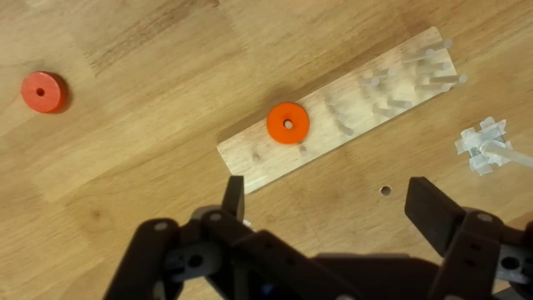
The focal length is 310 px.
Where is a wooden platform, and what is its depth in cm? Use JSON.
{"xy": [354, 99], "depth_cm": 26.9}
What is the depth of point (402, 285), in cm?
8.4
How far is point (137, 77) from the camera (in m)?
0.277
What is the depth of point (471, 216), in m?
0.116
